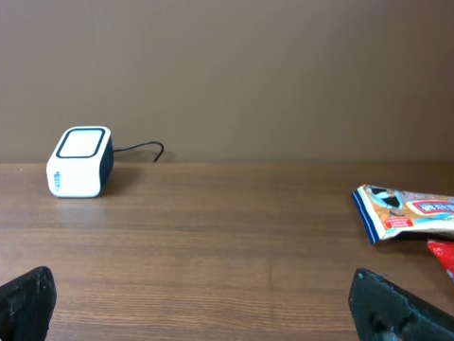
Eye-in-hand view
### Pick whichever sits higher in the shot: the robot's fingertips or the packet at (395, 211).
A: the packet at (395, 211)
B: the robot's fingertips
A

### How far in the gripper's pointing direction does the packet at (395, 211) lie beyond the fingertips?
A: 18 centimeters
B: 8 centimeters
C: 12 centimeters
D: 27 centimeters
D

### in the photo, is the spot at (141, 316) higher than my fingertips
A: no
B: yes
A

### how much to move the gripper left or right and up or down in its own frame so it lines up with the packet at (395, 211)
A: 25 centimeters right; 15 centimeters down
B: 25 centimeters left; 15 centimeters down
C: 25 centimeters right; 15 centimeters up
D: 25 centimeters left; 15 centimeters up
A

